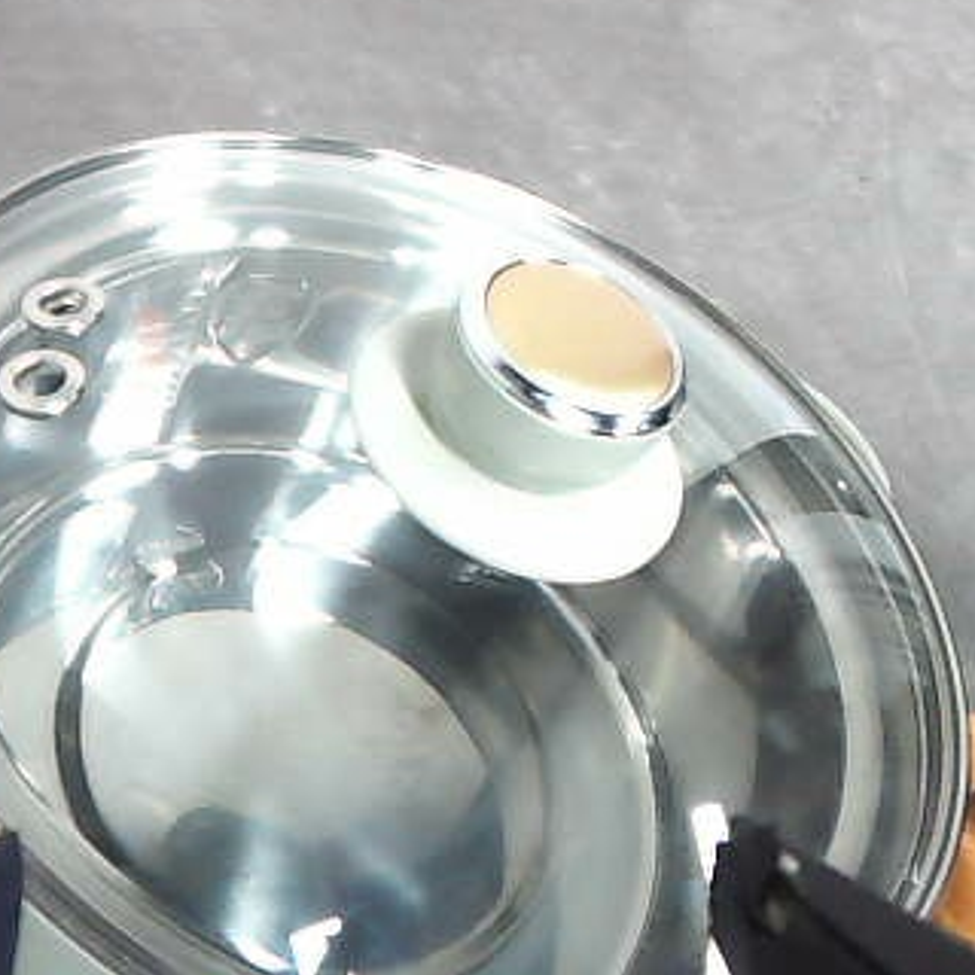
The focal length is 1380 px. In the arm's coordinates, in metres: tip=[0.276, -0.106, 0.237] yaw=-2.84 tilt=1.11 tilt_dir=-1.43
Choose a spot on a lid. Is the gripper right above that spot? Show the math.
Lid: pixel (409, 592)
Where the gripper would land: below the image
Offset right in the image ≈ 0.069 m
Offset up in the image ≈ 0.205 m
Image right, in the arm's axes = (cos(yaw), sin(yaw)) = (cos(-2.84), sin(-2.84)) = (-0.955, -0.297)
Image up, in the arm's axes = (-sin(yaw), cos(yaw)) = (0.297, -0.955)
Move = offset right × image right + offset up × image up = 0.069 × (-0.955, -0.297) + 0.205 × (0.297, -0.955) = (-0.005, -0.216) m
Target = tip + move = (0.276, -0.106) + (-0.005, -0.216) = (0.271, -0.322) m
Distance to move = √((-0.005)² + (-0.216)²) = 0.216 m
Lined up (within 0.02 m)? 0.216 ≥ 0.02, so no
